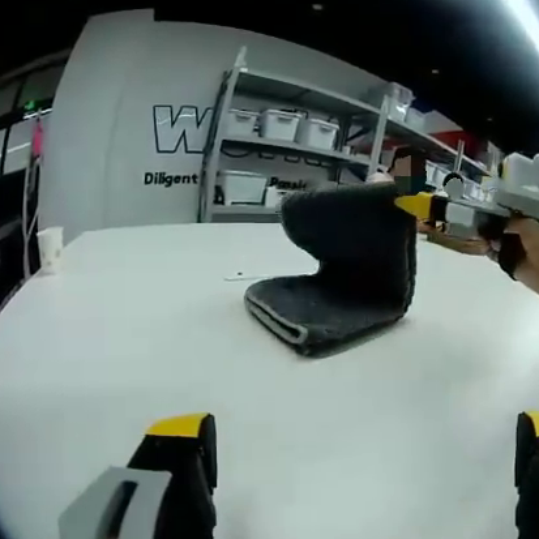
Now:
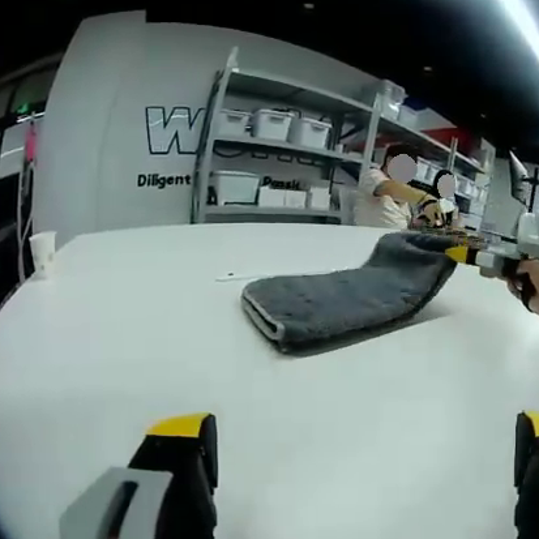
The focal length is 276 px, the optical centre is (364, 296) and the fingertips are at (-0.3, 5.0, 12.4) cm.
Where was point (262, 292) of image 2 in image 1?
[270, 293]
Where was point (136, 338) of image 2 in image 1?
[143, 337]
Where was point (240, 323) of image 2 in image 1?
[247, 323]
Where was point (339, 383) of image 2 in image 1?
[347, 384]
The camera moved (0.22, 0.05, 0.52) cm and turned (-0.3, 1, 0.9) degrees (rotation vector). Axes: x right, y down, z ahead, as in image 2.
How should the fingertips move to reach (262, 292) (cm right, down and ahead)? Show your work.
Match in image 1: (270, 293)
Lens distortion: small
With the camera's turn undone = (270, 293) rotated by (0.3, -1, -0.9) degrees = (265, 293)
Disparity in x = 265 - 262 = 3 px, too small to triangulate
Depth ≈ 34.7 cm
Right of the camera ≈ -13.4 cm
Down from the camera ≈ -0.5 cm
From the fingertips = (right, down, depth) - fingertips = (-13.4, -0.5, 34.7) - (-0.3, 5.0, 12.4) = (-13.1, -5.5, 22.3) cm
Would the fingertips close on that exact spot? no
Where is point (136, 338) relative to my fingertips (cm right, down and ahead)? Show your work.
Match in image 1: (143, 337)
Lens distortion: too large to triangulate
Depth ≈ 22.4 cm
Right of the camera ≈ -25.2 cm
Down from the camera ≈ 4.6 cm
From the fingertips = (right, down, depth) - fingertips = (-25.2, 4.6, 22.4) - (-0.3, 5.0, 12.4) = (-24.9, -0.4, 10.0) cm
Would the fingertips close on that exact spot? no
